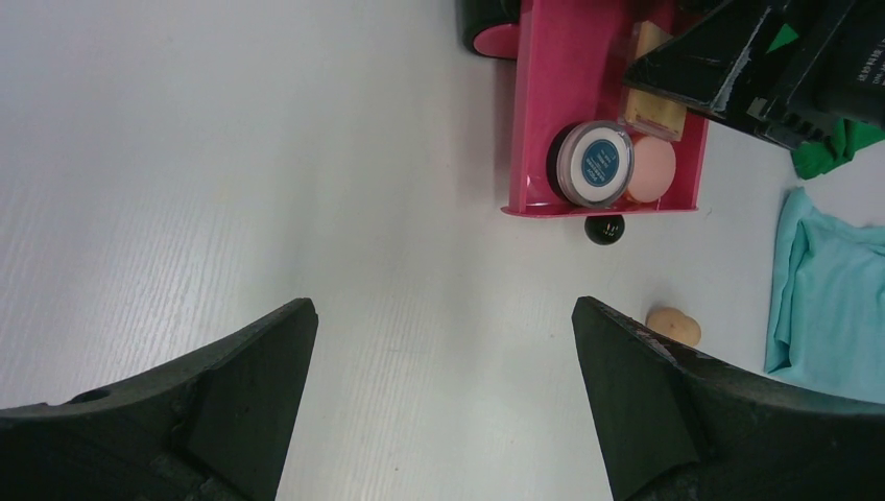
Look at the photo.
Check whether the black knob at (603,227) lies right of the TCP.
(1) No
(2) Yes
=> (2)
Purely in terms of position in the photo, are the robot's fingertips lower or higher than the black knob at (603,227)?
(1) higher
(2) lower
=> (2)
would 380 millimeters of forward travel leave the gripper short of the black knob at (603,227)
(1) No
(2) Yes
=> (1)
